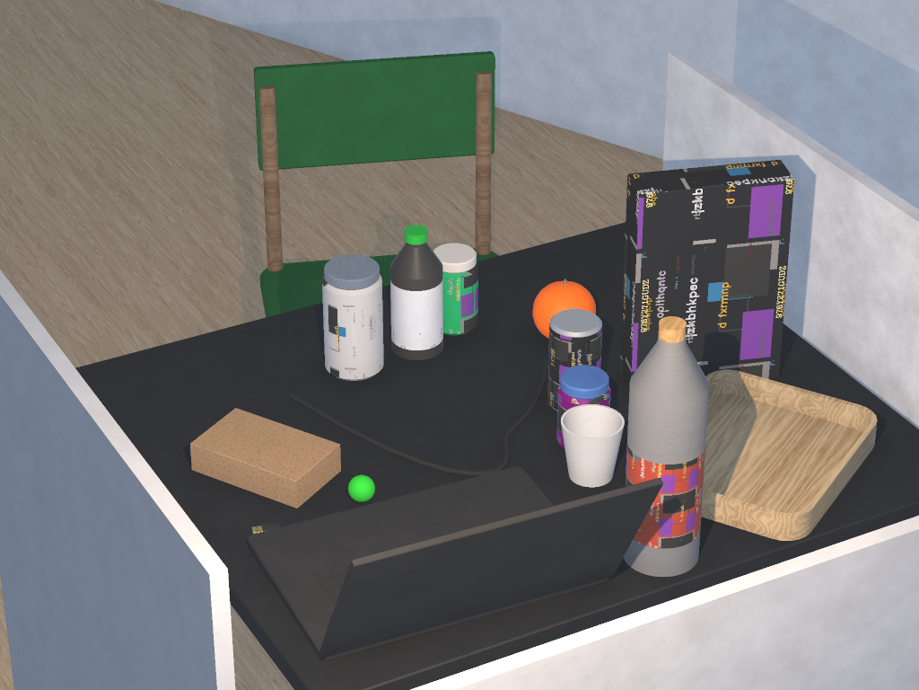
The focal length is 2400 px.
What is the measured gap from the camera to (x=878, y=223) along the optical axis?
3.034 m

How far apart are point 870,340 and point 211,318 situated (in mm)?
2241

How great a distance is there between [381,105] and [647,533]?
1.648 meters

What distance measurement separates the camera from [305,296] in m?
4.249

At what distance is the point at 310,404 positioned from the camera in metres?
3.049

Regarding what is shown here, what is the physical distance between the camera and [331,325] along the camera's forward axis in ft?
10.078

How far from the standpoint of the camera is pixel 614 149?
18.919 feet

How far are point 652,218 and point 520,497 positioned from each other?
384 millimetres

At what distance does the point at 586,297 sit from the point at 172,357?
0.550m

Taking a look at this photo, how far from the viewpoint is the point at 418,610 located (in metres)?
2.600

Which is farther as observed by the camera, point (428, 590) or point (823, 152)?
point (823, 152)

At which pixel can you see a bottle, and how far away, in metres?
(416, 298), 3.105 metres

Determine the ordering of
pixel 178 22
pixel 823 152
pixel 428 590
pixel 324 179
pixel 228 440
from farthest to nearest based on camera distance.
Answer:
pixel 178 22 > pixel 324 179 > pixel 823 152 > pixel 228 440 > pixel 428 590

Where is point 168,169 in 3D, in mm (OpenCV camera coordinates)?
(-688, -415, 5680)

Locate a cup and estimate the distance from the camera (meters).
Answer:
(591, 443), 2.857 meters

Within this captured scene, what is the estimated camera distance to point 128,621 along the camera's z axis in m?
2.707

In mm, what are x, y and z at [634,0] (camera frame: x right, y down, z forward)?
(405, -798, 5573)

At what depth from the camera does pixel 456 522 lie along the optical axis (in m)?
2.820

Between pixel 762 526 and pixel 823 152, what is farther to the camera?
pixel 823 152
